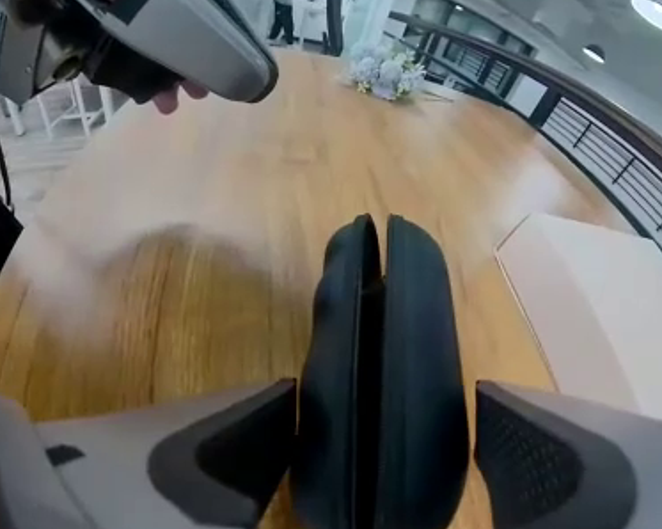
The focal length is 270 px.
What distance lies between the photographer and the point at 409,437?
84 millimetres

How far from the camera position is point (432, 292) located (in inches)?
4.59

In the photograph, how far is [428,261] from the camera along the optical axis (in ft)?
0.409

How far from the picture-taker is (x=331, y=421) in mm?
93

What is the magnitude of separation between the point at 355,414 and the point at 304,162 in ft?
0.774

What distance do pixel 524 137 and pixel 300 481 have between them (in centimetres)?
83.2

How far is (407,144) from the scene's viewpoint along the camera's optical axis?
1.102ft

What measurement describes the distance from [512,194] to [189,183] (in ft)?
1.293

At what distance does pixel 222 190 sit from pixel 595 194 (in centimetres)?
78.9

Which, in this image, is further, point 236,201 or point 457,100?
point 457,100

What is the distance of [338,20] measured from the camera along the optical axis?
136.3 cm

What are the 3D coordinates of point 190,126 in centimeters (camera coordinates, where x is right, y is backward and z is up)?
(-16.1, -27.0, 14.9)

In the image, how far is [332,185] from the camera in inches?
9.72

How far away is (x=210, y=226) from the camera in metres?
0.193

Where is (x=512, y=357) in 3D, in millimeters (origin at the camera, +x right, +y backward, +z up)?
(131, -165, -72)

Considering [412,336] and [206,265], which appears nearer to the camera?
[412,336]

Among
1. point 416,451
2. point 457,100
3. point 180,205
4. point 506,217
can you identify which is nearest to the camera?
point 416,451
